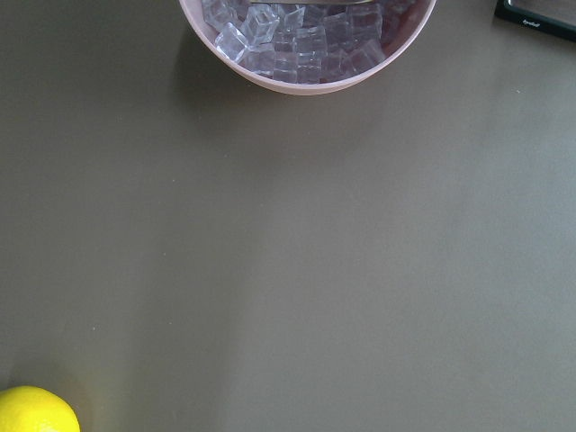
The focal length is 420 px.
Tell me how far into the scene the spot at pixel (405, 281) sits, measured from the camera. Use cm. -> 39.2 centimetres
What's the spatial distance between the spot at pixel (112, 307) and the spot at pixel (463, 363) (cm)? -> 33.3 centimetres
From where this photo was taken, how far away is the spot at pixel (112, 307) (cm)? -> 39.1 centimetres
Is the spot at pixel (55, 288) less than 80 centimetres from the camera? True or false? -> true
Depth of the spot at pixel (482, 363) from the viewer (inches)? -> 15.3 inches
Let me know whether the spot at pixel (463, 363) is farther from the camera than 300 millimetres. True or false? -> true
